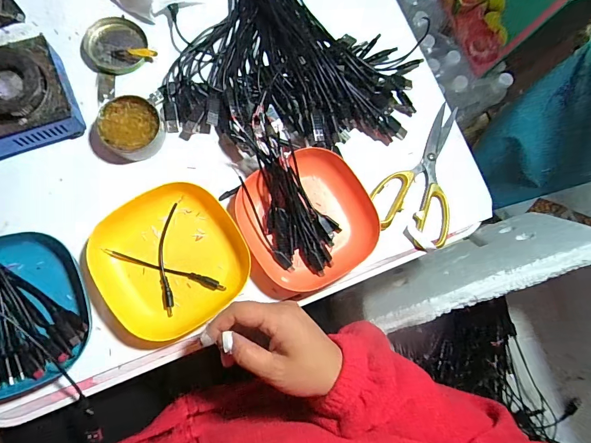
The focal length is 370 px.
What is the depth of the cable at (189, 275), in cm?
38.1
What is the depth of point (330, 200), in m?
0.388
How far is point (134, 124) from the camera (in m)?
0.385
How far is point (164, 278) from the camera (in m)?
0.382
